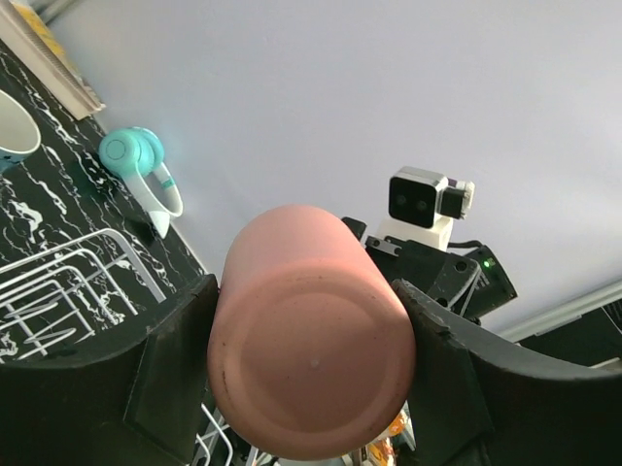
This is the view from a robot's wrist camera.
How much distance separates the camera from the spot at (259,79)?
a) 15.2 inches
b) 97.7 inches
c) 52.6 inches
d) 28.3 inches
d

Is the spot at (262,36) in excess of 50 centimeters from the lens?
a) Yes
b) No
a

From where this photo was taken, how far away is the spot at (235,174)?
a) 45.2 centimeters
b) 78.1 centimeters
b

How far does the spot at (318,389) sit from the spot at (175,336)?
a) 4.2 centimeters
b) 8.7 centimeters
a

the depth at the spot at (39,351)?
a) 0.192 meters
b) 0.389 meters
b

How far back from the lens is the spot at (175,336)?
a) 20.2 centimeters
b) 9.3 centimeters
b

